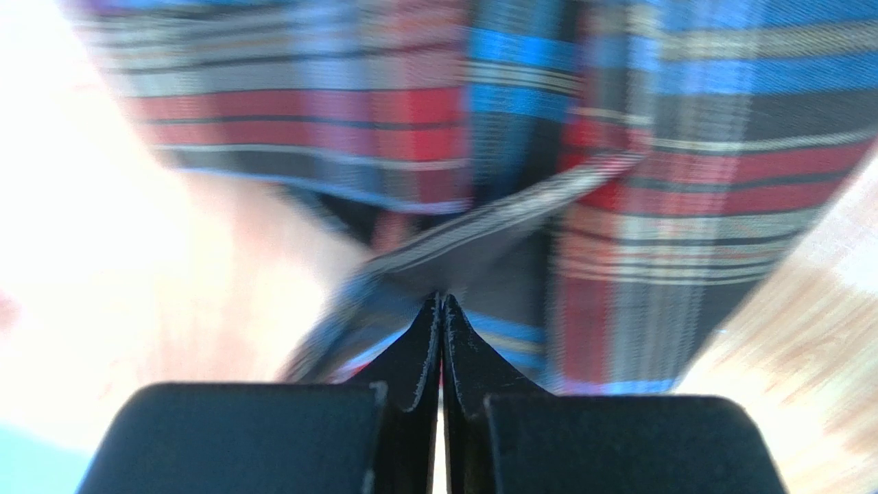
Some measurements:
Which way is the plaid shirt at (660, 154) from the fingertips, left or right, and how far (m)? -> 0.062 m right.
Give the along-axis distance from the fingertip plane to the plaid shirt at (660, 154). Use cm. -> 2.2 cm.
